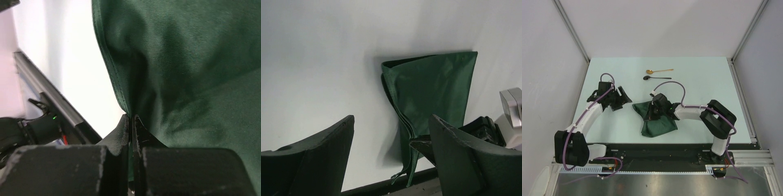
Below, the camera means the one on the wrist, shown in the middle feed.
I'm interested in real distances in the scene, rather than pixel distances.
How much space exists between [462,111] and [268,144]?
15.25 inches

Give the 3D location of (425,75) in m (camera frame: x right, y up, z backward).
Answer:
(0.064, 0.041, -0.290)

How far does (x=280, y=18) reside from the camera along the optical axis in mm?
159

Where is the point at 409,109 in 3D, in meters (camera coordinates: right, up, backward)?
(0.034, -0.021, -0.297)

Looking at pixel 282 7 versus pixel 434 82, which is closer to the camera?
pixel 282 7

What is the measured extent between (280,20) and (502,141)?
29.8cm

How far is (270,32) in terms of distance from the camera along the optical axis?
0.520 ft

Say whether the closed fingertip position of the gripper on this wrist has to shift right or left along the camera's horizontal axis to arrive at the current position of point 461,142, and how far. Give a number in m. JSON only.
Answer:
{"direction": "right", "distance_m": 0.039}

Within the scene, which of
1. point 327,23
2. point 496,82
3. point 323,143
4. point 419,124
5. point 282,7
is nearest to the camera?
point 323,143

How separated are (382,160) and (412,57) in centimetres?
20.3

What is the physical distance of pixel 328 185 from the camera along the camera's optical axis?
92mm

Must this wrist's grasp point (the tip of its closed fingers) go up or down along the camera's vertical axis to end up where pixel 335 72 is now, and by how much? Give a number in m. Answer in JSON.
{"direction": "up", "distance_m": 0.051}

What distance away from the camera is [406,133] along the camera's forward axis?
0.997ft

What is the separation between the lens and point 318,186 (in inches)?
3.13

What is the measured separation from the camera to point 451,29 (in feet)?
0.938

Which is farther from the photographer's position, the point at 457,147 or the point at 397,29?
the point at 397,29

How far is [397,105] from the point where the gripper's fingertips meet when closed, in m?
0.124

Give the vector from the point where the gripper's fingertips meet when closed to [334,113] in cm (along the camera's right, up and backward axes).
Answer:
(-7.9, -0.4, -7.5)

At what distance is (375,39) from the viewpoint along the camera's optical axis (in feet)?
0.716

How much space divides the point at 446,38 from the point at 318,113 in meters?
0.249

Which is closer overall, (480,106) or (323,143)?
(323,143)

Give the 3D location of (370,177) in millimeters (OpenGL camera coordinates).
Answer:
(-41, -157, -312)

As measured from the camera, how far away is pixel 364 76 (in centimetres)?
23.1

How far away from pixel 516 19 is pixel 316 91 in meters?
0.482

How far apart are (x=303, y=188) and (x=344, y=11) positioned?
18.5 cm

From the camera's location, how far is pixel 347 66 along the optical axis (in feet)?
0.693

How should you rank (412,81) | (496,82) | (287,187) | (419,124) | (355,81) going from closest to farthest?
(287,187)
(355,81)
(412,81)
(419,124)
(496,82)
